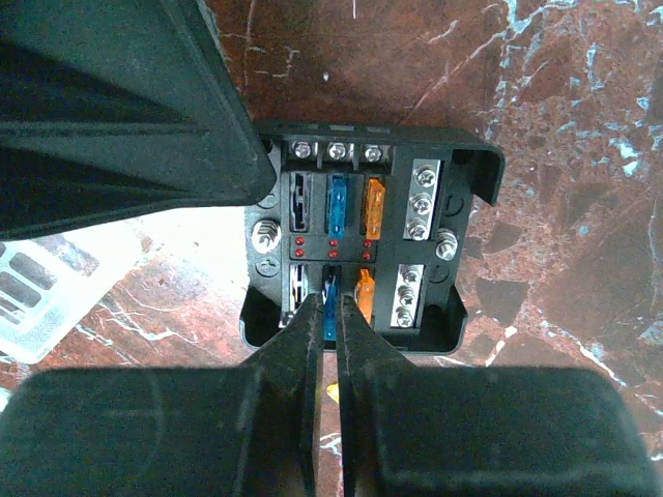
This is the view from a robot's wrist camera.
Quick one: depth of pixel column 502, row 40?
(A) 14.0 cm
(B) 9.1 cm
A
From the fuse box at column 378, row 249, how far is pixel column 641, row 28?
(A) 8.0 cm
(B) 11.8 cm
B
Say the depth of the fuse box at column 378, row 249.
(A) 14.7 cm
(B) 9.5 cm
A
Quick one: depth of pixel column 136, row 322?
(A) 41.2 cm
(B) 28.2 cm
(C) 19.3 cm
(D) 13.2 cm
C
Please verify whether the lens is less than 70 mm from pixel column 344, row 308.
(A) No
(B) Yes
A
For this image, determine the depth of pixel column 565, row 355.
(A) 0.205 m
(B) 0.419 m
A
